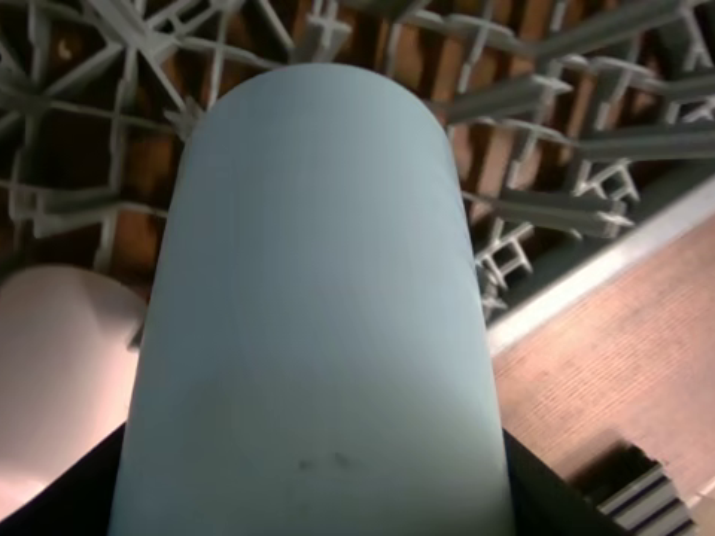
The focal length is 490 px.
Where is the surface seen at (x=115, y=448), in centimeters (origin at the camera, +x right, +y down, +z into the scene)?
(-3.8, 2.8, 7.2)

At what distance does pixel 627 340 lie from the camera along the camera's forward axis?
0.307 metres

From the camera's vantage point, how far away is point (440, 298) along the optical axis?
79mm

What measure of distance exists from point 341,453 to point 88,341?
0.449 feet

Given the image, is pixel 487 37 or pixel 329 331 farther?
pixel 487 37

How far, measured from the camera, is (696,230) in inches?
11.90

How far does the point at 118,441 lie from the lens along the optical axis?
7.4 centimetres

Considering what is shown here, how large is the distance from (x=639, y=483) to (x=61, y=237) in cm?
35.3

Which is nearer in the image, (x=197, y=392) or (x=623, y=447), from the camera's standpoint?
(x=197, y=392)

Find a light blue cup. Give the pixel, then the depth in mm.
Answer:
(319,298), 70 mm

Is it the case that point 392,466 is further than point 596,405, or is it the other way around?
point 596,405

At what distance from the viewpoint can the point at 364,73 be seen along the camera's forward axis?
0.099m

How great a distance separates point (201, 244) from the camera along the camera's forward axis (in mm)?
79

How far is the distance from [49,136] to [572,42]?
0.781 ft

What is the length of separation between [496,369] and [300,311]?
24.6 cm

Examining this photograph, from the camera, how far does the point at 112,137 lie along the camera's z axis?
21.0 cm

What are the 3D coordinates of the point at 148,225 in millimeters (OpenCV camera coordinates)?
(-101, -21, 224)

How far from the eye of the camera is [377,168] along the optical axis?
0.086 meters
